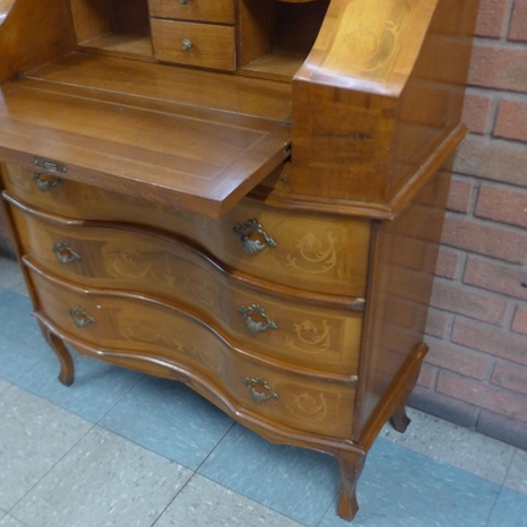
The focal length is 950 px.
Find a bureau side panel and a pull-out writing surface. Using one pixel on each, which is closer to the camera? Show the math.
Bureau side panel: pixel (399, 299), depth ≈ 163.5 cm
Pull-out writing surface: pixel (120, 140), depth ≈ 144.4 cm
Compare the depths: 144.4 < 163.5
Answer: pull-out writing surface
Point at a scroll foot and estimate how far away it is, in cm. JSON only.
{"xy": [349, 482], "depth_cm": 171.8}
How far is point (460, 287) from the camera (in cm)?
182.0
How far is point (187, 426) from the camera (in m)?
2.024
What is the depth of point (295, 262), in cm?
149.2
